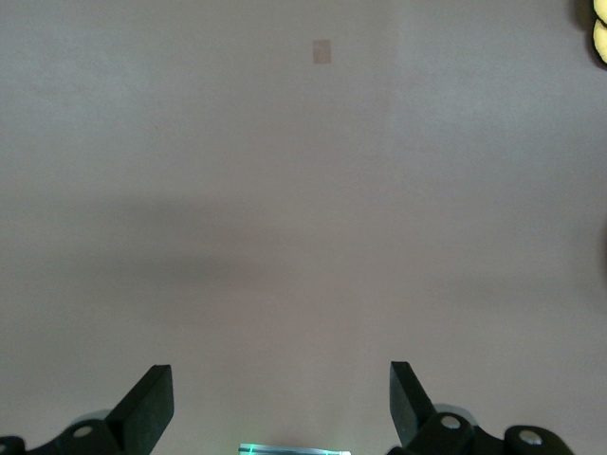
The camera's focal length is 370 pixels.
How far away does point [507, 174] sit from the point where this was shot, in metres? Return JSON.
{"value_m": 0.519}
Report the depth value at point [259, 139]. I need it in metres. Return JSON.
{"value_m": 0.514}
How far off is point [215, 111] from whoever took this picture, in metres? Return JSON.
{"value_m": 0.507}
